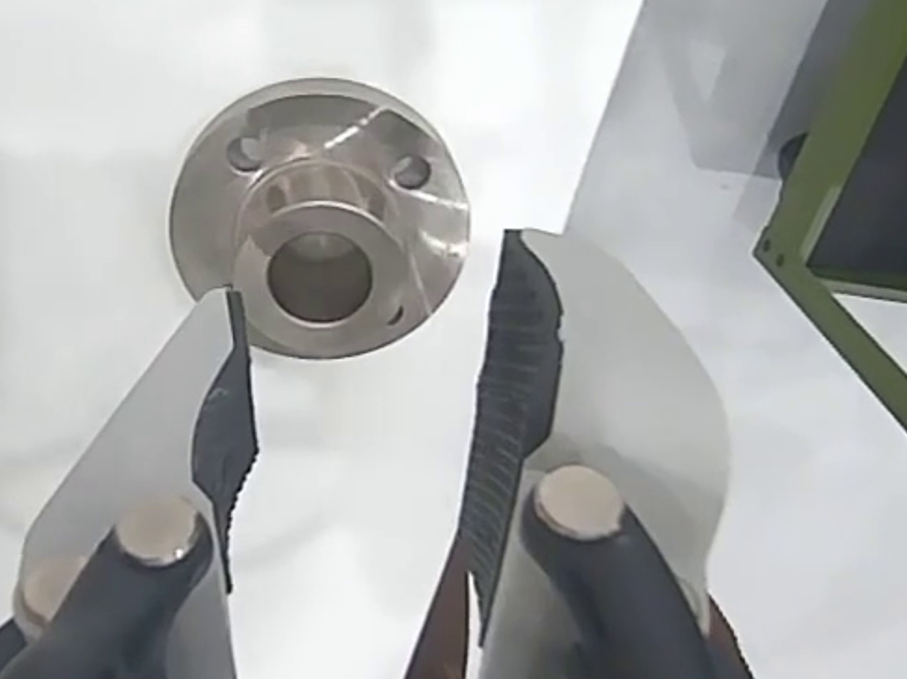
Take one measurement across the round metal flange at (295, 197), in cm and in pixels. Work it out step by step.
True size ≈ 5.3 cm
Edges: (206, 129), (438, 306)
Size in the image = √((438 - 206)² + (306 - 129)²) = 292 px
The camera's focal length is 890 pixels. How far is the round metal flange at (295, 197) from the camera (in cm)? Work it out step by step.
Distance = focal length · true size / size in the image = 890 · 5.3 / 292 = 16.2 cm
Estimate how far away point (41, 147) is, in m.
0.160
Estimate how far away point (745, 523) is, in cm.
106.5
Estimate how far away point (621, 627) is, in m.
0.074
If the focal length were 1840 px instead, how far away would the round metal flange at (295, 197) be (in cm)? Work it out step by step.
Distance = focal length · true size / size in the image = 1840 · 5.3 / 292 = 33.4 cm
